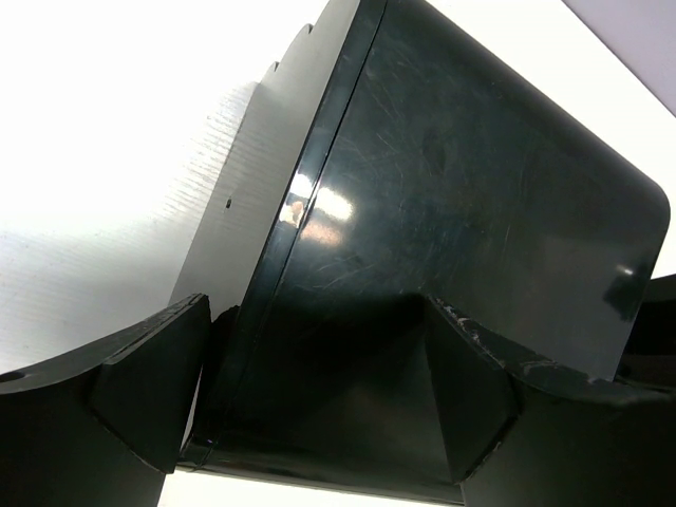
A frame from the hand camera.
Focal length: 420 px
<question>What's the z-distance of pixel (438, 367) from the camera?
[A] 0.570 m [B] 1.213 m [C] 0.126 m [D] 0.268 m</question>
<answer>[C]</answer>
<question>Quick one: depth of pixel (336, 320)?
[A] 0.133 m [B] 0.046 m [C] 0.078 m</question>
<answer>[A]</answer>
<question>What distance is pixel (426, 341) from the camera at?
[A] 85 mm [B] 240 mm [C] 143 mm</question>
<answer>[C]</answer>
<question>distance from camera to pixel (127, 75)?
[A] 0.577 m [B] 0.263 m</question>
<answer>[B]</answer>
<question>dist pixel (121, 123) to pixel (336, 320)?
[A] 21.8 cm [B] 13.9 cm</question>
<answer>[A]</answer>
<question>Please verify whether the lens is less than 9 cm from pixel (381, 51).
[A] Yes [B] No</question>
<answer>[B]</answer>
